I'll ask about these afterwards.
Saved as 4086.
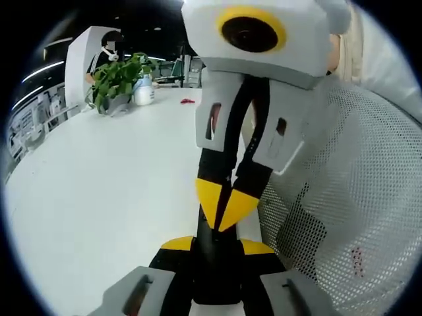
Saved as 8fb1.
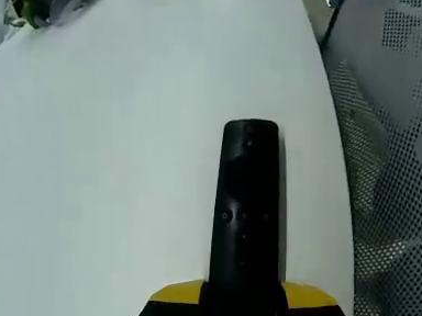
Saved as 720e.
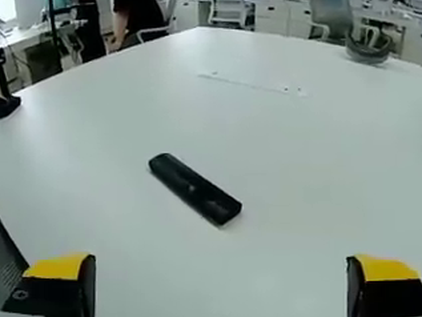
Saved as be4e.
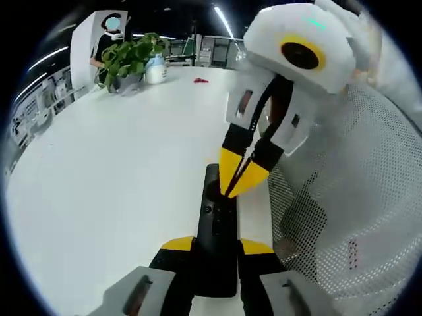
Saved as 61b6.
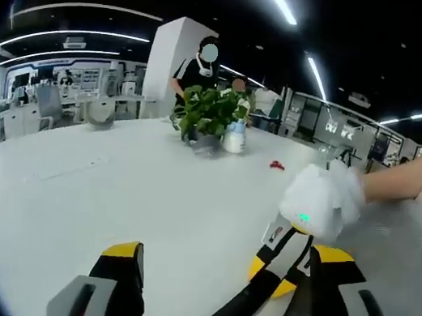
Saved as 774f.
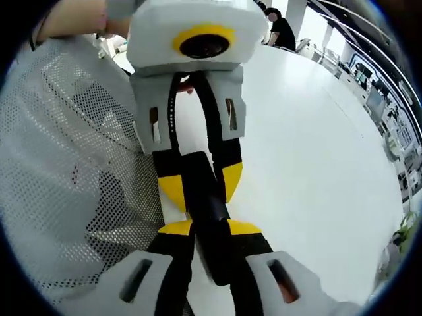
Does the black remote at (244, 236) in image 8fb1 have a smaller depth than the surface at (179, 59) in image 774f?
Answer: nope
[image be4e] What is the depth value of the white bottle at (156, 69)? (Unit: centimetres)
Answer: roughly 46.0 cm
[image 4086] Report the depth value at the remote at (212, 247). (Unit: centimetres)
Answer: roughly 10.1 cm
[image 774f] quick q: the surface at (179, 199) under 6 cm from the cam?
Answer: nope
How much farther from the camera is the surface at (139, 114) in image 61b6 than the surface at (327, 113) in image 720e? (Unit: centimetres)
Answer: 233.9 cm
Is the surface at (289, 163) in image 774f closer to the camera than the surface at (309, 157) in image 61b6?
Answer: yep
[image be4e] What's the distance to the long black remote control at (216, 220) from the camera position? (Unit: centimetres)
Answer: roughly 12.6 cm
